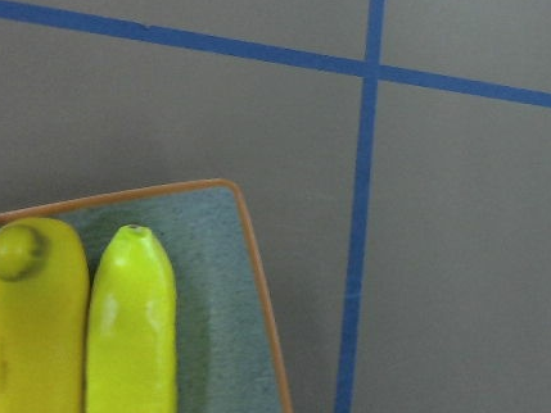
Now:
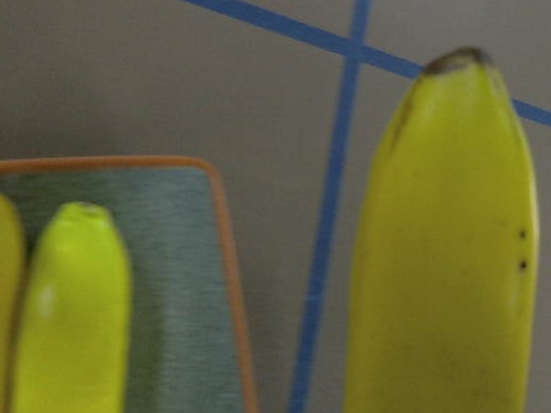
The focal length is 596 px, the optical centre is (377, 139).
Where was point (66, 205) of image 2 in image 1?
[120, 229]
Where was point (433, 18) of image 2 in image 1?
[444, 32]
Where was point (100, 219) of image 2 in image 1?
[146, 237]
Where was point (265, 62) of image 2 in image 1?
[289, 91]
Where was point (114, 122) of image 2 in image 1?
[166, 156]
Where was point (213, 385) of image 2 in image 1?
[255, 370]
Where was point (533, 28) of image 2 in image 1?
[548, 28]
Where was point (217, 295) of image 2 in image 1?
[250, 293]
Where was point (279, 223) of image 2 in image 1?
[314, 231]
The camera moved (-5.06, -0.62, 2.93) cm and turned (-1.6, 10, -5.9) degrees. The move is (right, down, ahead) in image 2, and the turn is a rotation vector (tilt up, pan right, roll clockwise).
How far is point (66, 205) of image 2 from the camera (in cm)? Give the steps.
Same point in image 1: (120, 229)
Lens distortion: small
With the camera's turn undone = (120, 229) rotated by (1.6, -10, 5.9) degrees = (-22, 185)
Disparity in x = -22 - 66 = -88 px
Pixels from centre = -22 - 377 = -399 px
Depth = (focal length * move right - pixels from centre * move ahead) / disparity = (596 * (-5.06) - (-399) * 2.93) / (-88) = (-3015.76 - (-1169.07)) / (-88) = -1846.69 / (-88) = 21.0 cm
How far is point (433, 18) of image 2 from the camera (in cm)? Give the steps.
Same point in image 1: (444, 32)
Lens distortion: small
With the camera's turn undone = (444, 32) rotated by (1.6, -10, 5.9) degrees = (351, 18)
Disparity in x = 351 - 433 = -82 px
Pixels from centre = 351 - 377 = -26 px
Depth = (focal length * move right - pixels from centre * move ahead) / disparity = (596 * (-5.06) - (-26) * 2.93) / (-82) = (-3015.76 - (-76.18)) / (-82) = -2939.58 / (-82) = 35.8 cm
